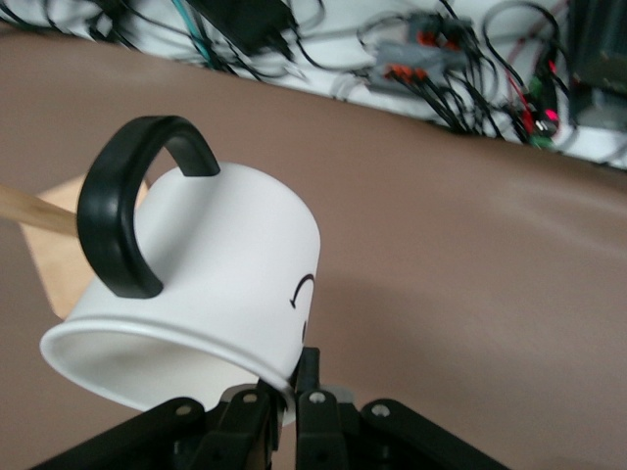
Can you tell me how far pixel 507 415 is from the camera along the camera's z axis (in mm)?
470

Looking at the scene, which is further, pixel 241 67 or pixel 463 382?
pixel 241 67

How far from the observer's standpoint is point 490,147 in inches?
20.75

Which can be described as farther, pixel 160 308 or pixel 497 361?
pixel 497 361

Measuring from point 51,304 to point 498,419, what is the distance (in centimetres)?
57.7

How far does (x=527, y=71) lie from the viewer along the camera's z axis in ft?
1.798

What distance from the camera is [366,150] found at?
520mm

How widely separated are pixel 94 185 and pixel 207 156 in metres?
0.049

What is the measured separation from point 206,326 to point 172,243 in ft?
0.108

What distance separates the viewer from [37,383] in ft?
1.496

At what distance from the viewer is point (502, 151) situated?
52.7 cm

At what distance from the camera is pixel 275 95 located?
0.528 m

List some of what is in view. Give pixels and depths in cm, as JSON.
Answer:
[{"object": "cup", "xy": [220, 264], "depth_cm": 12.8}]

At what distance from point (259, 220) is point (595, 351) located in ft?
1.755

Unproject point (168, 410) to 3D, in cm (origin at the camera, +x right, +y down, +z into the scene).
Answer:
(-4.3, 5.0, 11.0)

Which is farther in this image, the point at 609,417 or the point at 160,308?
the point at 609,417

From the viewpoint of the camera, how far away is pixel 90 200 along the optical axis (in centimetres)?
9.8

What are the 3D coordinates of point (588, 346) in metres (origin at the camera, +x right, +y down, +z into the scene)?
(0.352, 0.139, 0.488)
